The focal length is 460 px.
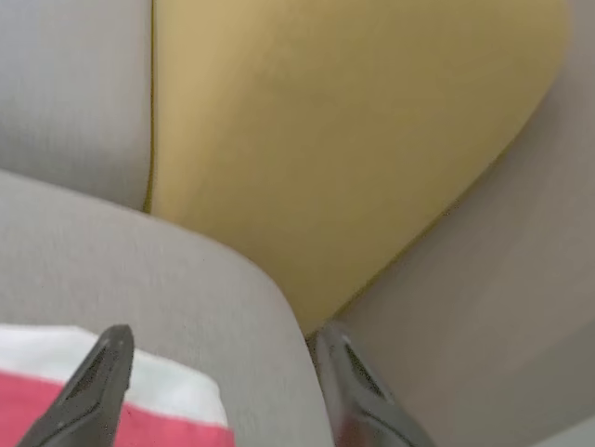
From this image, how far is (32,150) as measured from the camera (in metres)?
0.436

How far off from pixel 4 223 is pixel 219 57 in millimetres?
254

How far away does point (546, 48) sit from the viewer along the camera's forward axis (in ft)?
1.613

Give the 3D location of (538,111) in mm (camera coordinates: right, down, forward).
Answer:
(244, -111, 537)

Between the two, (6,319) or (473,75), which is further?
(473,75)

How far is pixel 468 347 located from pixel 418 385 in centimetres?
7.6

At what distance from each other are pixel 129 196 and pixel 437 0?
35.0 centimetres

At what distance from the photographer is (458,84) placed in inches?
18.16

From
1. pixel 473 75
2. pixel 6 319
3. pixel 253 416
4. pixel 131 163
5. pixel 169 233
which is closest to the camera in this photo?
pixel 6 319

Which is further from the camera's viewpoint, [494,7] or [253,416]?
[494,7]

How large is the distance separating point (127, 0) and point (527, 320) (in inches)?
30.52

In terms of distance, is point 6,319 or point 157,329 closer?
point 6,319

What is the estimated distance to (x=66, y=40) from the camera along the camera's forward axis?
0.576 metres

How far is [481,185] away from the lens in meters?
0.559

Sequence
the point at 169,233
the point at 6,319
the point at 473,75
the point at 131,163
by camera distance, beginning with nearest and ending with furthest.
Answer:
the point at 6,319
the point at 169,233
the point at 473,75
the point at 131,163

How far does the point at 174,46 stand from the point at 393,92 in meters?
0.306

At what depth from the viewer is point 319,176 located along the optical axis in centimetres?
48.1

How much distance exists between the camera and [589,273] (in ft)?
1.485

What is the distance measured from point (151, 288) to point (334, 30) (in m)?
0.255

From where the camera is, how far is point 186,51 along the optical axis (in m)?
0.546

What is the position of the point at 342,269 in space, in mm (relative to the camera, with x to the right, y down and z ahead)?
(56, 59, 592)

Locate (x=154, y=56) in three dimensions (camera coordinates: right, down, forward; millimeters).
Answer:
(-209, -242, 684)

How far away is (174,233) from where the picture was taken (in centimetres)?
41.9
